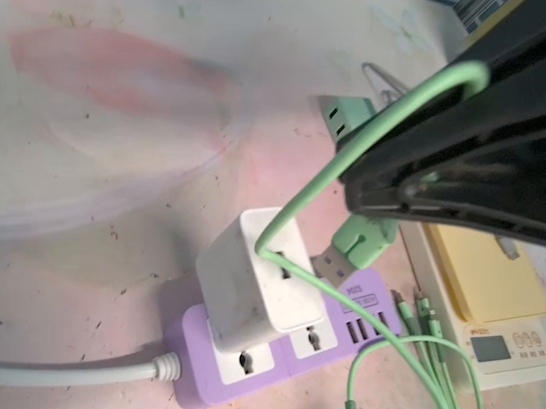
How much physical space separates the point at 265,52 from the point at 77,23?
0.573 feet

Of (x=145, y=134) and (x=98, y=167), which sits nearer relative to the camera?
(x=98, y=167)

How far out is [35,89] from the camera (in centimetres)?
23.3

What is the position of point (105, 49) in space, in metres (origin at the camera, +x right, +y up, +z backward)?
(-0.127, 0.108, -0.278)

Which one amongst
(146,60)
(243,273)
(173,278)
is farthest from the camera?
(146,60)

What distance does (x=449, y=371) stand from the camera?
1.056 feet

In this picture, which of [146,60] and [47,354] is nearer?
[47,354]

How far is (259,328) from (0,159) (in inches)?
6.74

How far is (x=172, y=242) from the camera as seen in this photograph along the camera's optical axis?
0.24 meters

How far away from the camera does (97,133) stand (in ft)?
0.80

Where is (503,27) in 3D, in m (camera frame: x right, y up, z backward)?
(0.049, 0.036, -0.091)

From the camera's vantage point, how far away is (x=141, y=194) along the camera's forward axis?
0.24m

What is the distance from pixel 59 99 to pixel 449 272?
12.68 inches

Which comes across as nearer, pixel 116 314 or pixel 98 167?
pixel 116 314

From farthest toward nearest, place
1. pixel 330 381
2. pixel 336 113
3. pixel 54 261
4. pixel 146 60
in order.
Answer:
pixel 336 113 → pixel 146 60 → pixel 330 381 → pixel 54 261

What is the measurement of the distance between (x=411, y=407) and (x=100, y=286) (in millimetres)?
236

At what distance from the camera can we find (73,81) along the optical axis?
25.1cm

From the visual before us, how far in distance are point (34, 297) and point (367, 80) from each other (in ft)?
1.33

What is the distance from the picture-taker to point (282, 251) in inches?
6.79

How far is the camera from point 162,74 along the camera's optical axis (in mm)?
297

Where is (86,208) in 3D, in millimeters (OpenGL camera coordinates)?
(-113, -2, -219)

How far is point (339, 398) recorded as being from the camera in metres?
0.26

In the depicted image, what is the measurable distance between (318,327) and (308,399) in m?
0.05
